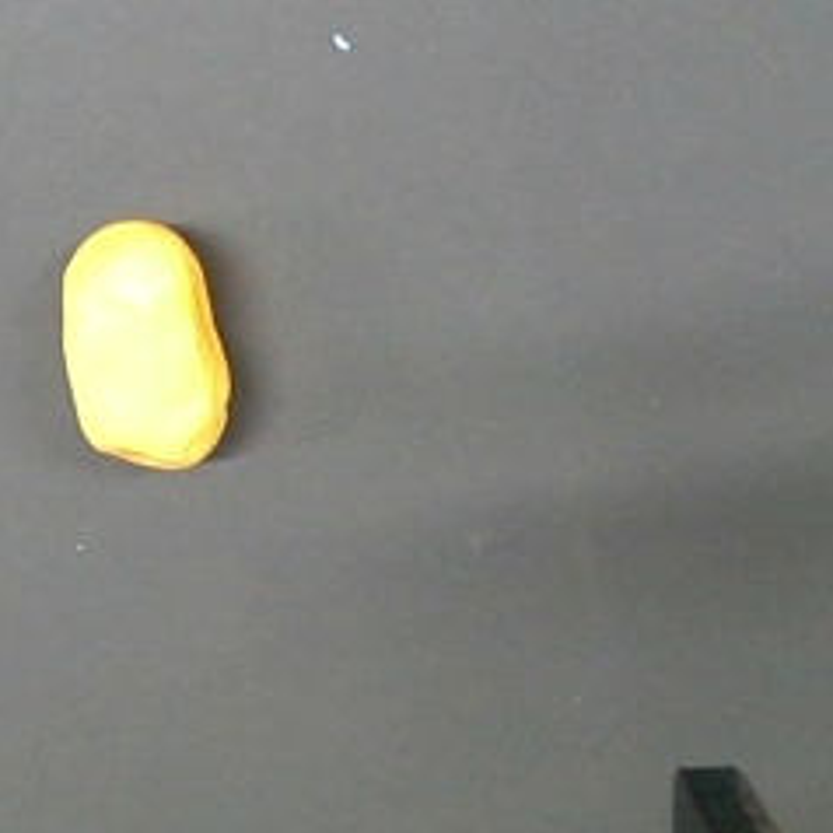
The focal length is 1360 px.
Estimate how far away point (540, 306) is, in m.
0.524
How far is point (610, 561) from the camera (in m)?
0.546
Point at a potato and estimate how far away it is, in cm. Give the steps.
Location: (152, 344)
Edges: (147, 222), (147, 467)
Size in the image = 467 - 222 = 245 px
Real size ≈ 8.9 cm
Distance = focal length · real size / size in the image = 1360 · 8.9 / 245 = 49.4 cm
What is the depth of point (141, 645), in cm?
55.7
